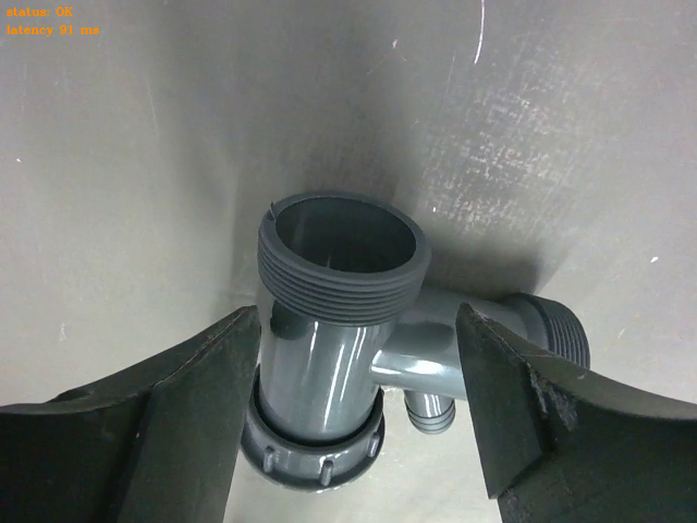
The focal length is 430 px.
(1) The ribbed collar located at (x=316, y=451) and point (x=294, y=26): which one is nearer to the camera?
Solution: Point (x=294, y=26)
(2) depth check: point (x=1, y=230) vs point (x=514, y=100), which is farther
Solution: Point (x=1, y=230)
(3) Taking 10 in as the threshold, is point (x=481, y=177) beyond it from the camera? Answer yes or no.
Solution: No
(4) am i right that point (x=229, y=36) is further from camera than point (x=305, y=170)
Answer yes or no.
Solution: No
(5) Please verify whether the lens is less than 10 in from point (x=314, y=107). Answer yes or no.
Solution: Yes
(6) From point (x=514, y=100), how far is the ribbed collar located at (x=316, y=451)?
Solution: 5.9 in
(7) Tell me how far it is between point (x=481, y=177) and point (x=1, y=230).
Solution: 7.7 in
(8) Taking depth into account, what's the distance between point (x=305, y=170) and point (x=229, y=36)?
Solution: 2.0 in
